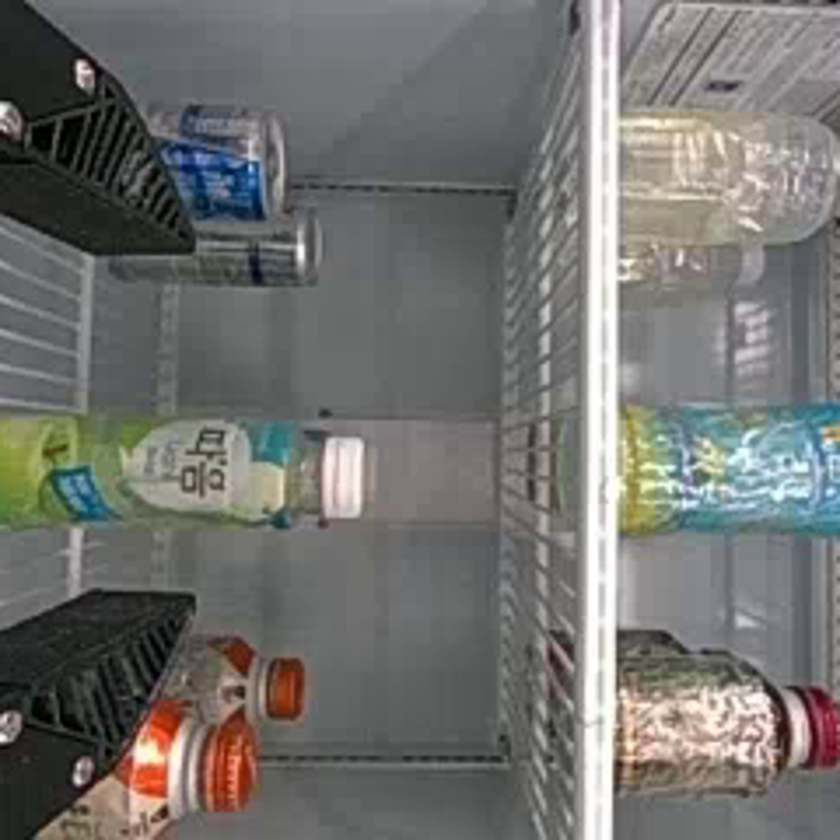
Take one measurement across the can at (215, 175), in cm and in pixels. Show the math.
Physical size ~ 5.1 cm
Opposite edges: (215, 106), (215, 218)
Size in the image = 218 - 106 = 112 px
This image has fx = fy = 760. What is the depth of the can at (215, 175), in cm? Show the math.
Depth = focal length * physical size / size in the image = 760 * 5.1 / 112 = 34.6 cm
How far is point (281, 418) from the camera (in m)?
0.649
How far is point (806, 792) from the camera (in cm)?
54.6
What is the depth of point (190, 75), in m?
0.437
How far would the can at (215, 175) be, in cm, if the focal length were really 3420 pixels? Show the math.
Depth = focal length * physical size / size in the image = 3420 * 5.1 / 112 = 155.7 cm
